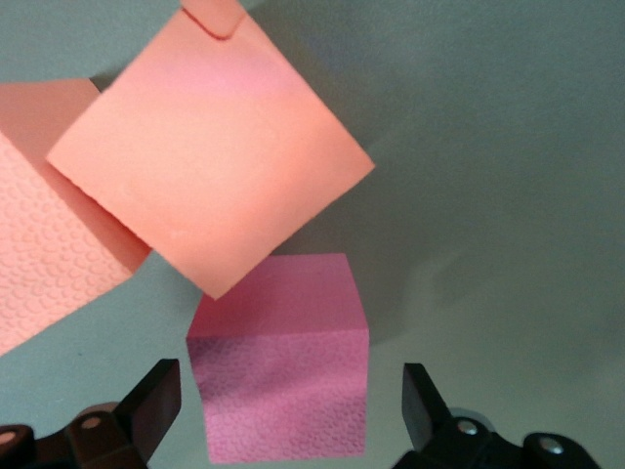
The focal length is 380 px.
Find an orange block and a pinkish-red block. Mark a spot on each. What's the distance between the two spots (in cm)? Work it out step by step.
Orange block: at (209, 149), depth ~ 9.5 cm
Pinkish-red block: at (278, 347), depth ~ 12.3 cm
Gap across the image ~ 6.0 cm
Depth gap = 12.3 - 9.5 = 2.8 cm
Total distance = sqrt(gap across the image**2 + depth gap**2) = sqrt(6.0**2 + 2.8**2) = 6.6 cm
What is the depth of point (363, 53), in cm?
14.3
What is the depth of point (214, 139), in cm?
9.4
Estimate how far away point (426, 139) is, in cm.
15.7
